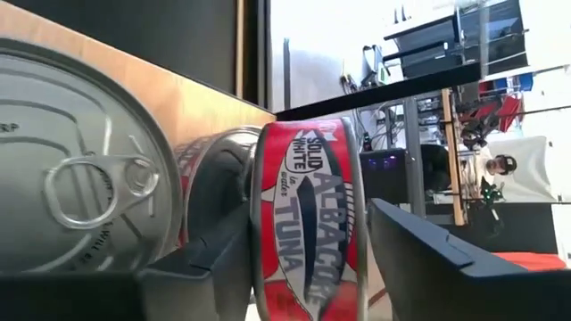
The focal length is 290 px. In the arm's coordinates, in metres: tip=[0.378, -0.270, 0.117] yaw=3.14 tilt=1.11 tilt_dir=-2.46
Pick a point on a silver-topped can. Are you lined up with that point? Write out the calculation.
Silver-topped can: pixel (89, 179)
Where the gripper would land if lowered straight down: (232, 214)
Error right in the picture ~ -0.062 m
Error up in the picture ~ 0.006 m
Picture right, in the arm's axes = (cos(yaw), sin(yaw)) = (cos(3.14), sin(3.14)) = (-1.000, 0.002)
Picture up, in the arm's axes = (-sin(yaw), cos(yaw)) = (-0.002, -1.000)
Move = error right * picture right + error up * picture up = -0.062 * (-1.000, 0.002) + 0.006 * (-0.002, -1.000) = (0.062, -0.006) m
New position = tip + move = (0.378, -0.270) + (0.062, -0.006) = (0.440, -0.276) m
Distance to move = sqrt(0.062**2 + (-0.006)**2) = 0.062 m
Lined up (within 0.02 m)? 0.062 >= 0.02, so no
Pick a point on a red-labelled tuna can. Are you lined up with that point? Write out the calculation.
Red-labelled tuna can: pixel (308, 223)
Where the gripper would land if lowered straight down: (232, 214)
Error right in the picture ~ -0.022 m (as if seen from straight overhead; perspective puts the point's pixel right of the landing spot)
Error up in the picture ~ -0.005 m
Picture right, in the arm's axes = (cos(yaw), sin(yaw)) = (cos(3.14), sin(3.14)) = (-1.000, 0.002)
Picture up, in the arm's axes = (-sin(yaw), cos(yaw)) = (-0.002, -1.000)
Move = error right * picture right + error up * picture up = -0.022 * (-1.000, 0.002) + (-0.005) * (-0.002, -1.000) = (0.022, 0.005) m
New position = tip + move = (0.378, -0.270) + (0.022, 0.005) = (0.400, -0.265) m
Distance to move = sqrt(0.022**2 + 0.005**2) = 0.023 m
Lined up (within 0.02 m)? 0.023 >= 0.02, so no
